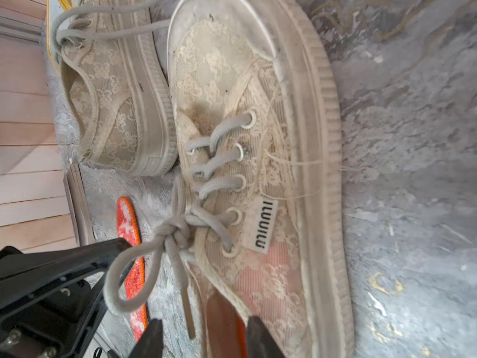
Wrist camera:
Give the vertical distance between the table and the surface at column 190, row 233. Its height is 0.079 metres.
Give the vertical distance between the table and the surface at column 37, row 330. Its height is 0.144 metres.
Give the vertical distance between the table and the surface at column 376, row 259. It's 0.000 metres up.
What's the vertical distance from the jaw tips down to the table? I'd estimate 0.096 metres.
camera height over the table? It's 0.153 metres up.
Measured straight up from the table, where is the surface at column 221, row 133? It's 0.058 metres up.
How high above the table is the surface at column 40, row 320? Its height is 0.142 metres.
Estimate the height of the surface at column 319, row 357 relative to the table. Its height is 0.043 metres.
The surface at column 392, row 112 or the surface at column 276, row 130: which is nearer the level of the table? It's the surface at column 392, row 112.
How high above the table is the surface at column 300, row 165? It's 0.044 metres up.
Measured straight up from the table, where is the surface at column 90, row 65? Its height is 0.072 metres.
